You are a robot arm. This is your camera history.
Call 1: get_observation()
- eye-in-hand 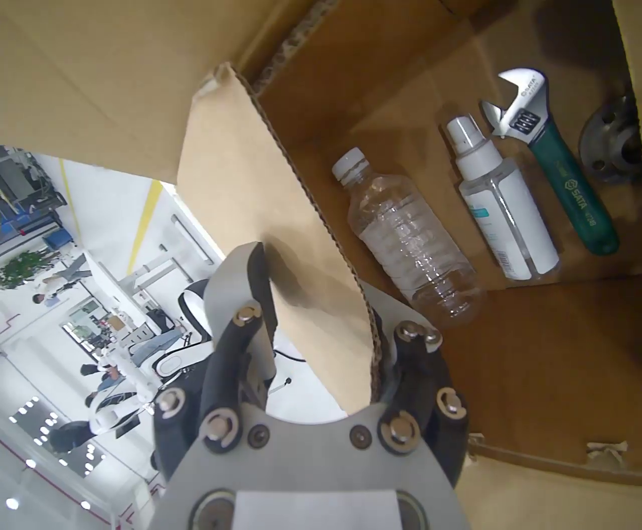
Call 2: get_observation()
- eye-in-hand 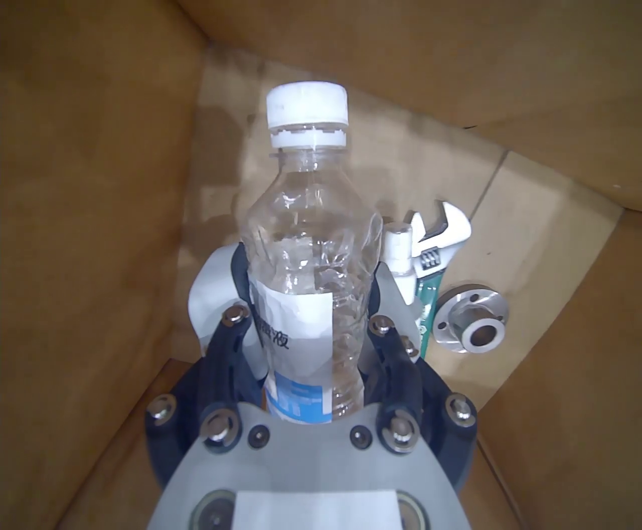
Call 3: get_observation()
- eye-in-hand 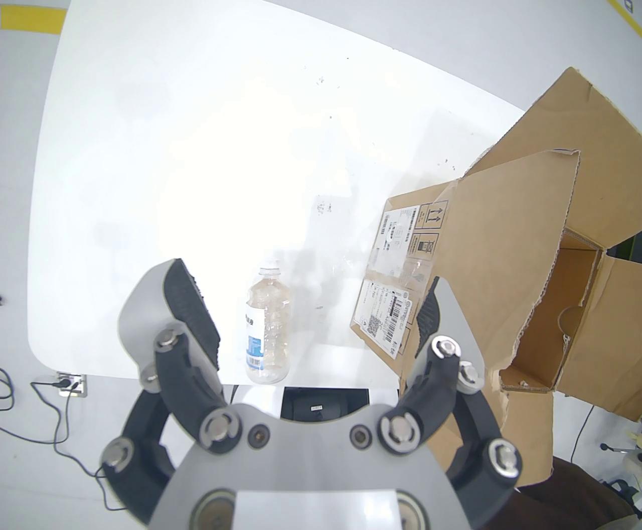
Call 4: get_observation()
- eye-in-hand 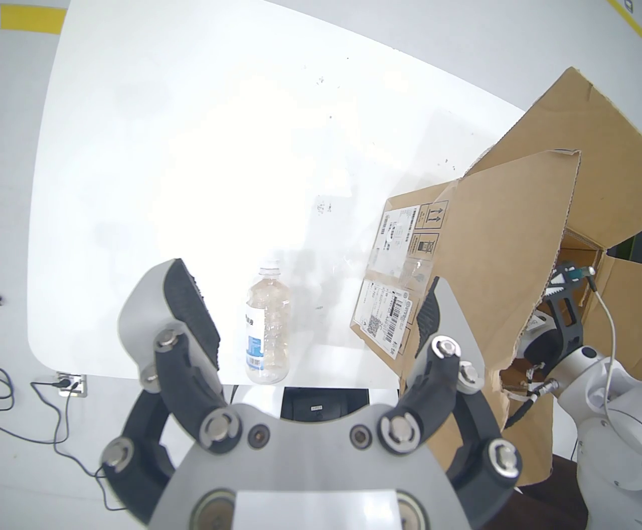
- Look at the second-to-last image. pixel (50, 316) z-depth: 32.2cm
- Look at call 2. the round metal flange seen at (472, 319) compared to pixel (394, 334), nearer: pixel (394, 334)
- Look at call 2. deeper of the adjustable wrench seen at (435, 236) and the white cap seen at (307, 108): the adjustable wrench
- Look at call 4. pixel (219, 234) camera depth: 36.3cm
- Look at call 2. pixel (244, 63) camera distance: 12.6cm
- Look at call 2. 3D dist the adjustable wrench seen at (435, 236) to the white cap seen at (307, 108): 11.7cm
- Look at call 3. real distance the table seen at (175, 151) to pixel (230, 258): 17.1cm
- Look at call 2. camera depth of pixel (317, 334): 9.9cm
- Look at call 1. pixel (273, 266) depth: 13.8cm
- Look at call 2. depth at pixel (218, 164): 14.6cm
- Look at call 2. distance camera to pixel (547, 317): 18.6cm
